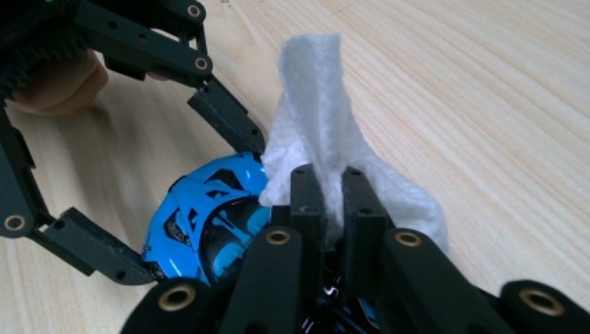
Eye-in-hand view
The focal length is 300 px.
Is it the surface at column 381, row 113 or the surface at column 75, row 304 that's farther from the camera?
The surface at column 381, row 113

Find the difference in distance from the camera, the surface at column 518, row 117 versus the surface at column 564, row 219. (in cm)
2.9 centimeters

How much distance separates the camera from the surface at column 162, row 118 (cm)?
18.7 centimeters

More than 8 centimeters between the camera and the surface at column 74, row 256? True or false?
True

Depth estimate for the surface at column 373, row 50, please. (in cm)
20.0 centimeters

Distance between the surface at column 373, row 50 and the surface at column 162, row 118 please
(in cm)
14.3 centimeters

